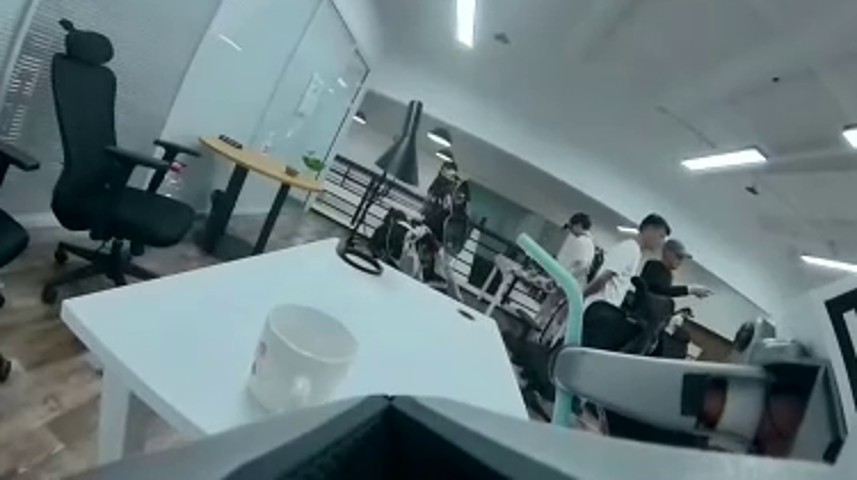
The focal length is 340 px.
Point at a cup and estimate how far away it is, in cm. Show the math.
Location: (291, 357)
Endpoints: (258, 343), (338, 383)
Apparent size = √((338 - 258)² + (383 - 343)²) = 89 px
Physical size ≈ 8.3 cm
Distance = focal length × physical size / apparent size = 340 × 8.3 / 89 = 31.7 cm
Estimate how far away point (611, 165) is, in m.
4.076
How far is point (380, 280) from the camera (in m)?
0.920
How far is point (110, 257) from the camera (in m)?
1.301
